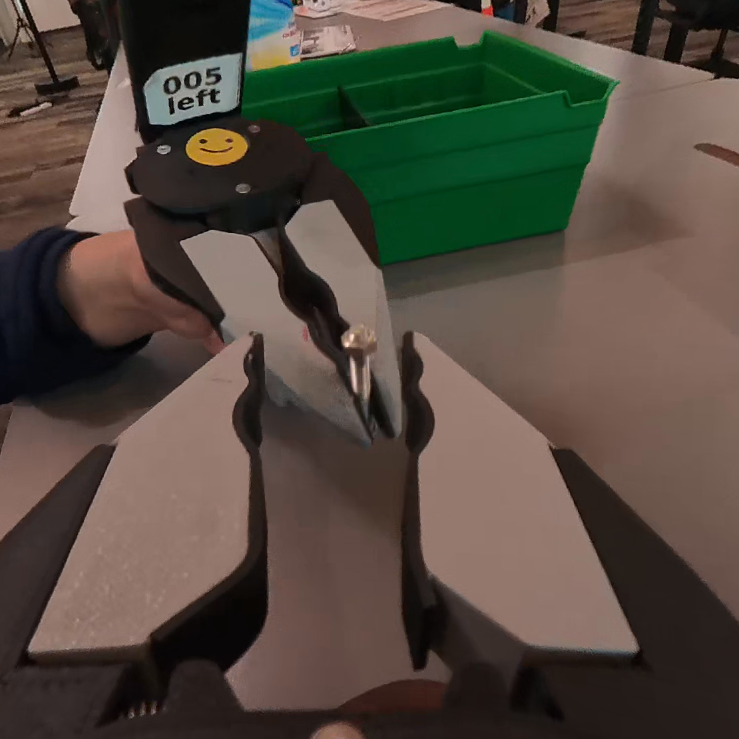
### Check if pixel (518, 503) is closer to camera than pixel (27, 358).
Yes.

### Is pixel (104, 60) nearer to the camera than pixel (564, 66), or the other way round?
Pixel (564, 66).

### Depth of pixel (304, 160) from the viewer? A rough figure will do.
22 centimeters.

